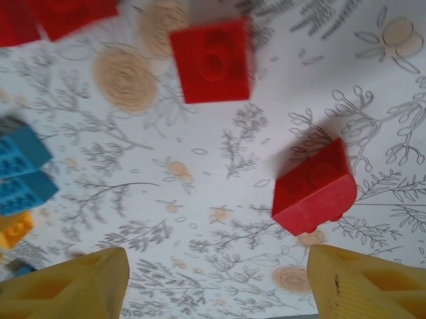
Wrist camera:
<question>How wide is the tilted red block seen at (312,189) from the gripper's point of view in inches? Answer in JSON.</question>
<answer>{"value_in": 1.8}</answer>
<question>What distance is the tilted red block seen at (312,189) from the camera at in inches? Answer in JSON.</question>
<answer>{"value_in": 5.0}</answer>
